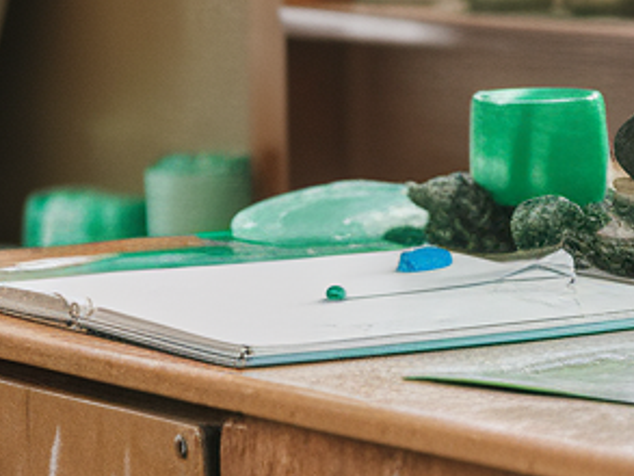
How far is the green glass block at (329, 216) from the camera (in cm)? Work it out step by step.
Opposite edges: (233, 215), (426, 215)
Real size ≈ 10.4 cm
Size in the image = 426 - 233 = 193 px
Focal length ≈ 2500 px
Distance from the camera = focal length · real size / size in the image = 2500 · 10.4 / 193 = 134.7 cm
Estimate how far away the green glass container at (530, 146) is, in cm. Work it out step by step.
Opposite edges: (468, 147), (608, 147)
Real size ≈ 7.1 cm
Size in the image = 608 - 468 = 140 px
Distance from the camera = focal length · real size / size in the image = 2500 · 7.1 / 140 = 126.8 cm
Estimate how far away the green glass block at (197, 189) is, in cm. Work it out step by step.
Opposite edges: (144, 193), (251, 193)
Real size ≈ 7.8 cm
Size in the image = 251 - 144 = 107 px
Distance from the camera = focal length · real size / size in the image = 2500 · 7.8 / 107 = 182.2 cm
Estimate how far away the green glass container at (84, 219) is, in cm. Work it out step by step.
Opposite edges: (23, 215), (146, 215)
Real size ≈ 9.5 cm
Size in the image = 146 - 23 = 123 px
Distance from the camera = focal length · real size / size in the image = 2500 · 9.5 / 123 = 193.1 cm
